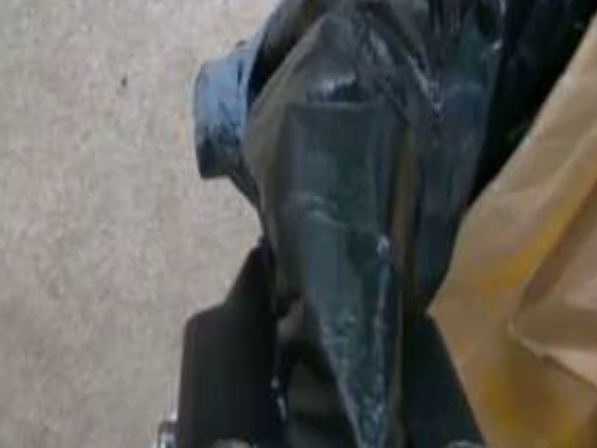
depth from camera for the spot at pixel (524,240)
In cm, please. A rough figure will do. 16
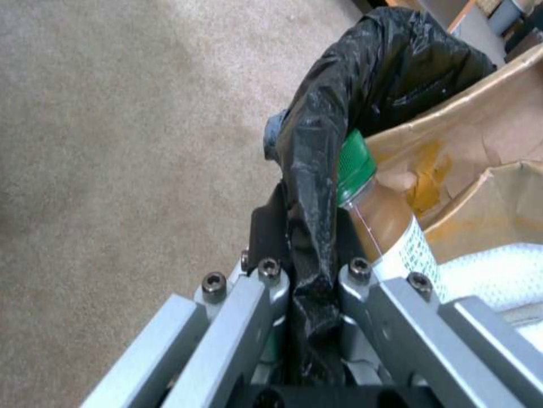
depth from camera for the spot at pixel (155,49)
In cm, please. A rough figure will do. 63
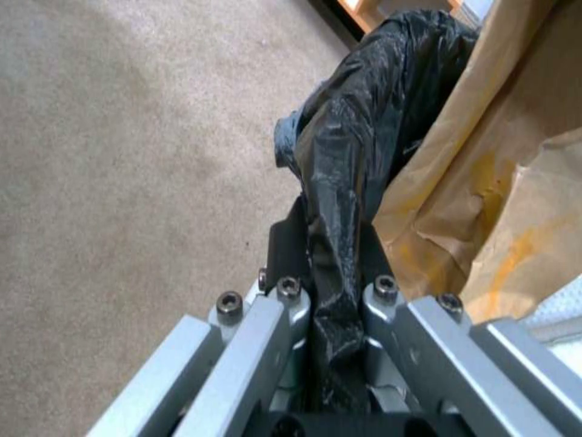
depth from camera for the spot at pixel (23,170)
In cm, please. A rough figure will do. 45
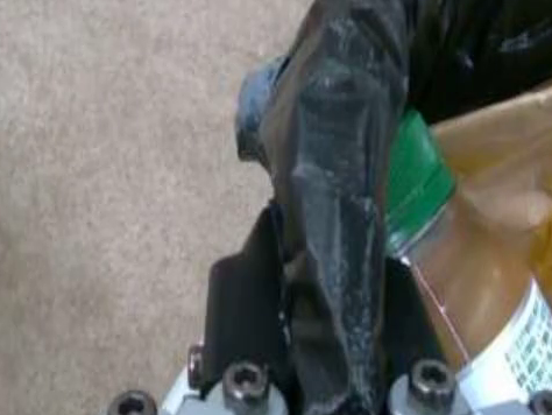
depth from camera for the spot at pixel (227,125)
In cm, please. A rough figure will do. 77
